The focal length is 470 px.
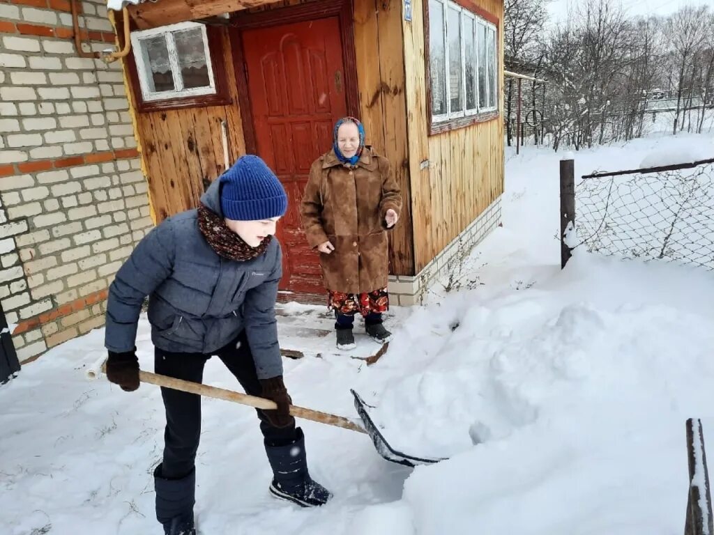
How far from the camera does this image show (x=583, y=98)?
18.3 m

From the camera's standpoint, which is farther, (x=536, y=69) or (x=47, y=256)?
(x=536, y=69)

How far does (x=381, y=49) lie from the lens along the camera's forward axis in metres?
3.99

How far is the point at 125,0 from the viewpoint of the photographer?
4.12 metres

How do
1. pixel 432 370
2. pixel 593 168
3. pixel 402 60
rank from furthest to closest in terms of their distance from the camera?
pixel 593 168, pixel 402 60, pixel 432 370

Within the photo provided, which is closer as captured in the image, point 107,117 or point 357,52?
point 357,52

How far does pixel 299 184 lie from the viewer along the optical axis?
4660mm

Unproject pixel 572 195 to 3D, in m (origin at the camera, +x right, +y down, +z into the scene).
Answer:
(1.92, -0.64, 4.23)

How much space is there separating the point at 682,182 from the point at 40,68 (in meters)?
5.77

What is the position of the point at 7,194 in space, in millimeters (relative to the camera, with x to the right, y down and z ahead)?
(-2957, -616, 4012)

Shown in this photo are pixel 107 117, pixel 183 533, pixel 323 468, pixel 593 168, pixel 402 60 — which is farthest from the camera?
pixel 593 168

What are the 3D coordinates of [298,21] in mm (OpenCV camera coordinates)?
(-515, -2149, 4148)

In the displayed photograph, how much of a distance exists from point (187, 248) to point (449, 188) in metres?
4.05

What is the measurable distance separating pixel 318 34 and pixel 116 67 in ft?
7.52

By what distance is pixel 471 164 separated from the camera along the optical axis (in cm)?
632

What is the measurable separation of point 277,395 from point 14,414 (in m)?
2.48

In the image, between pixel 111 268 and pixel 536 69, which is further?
pixel 536 69

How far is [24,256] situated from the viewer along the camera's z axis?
4133 millimetres

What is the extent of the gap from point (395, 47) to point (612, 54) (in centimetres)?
1907

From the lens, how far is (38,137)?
426cm

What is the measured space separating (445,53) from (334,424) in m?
4.18

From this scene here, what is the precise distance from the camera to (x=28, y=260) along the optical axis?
417cm

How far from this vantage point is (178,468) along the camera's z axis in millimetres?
2092
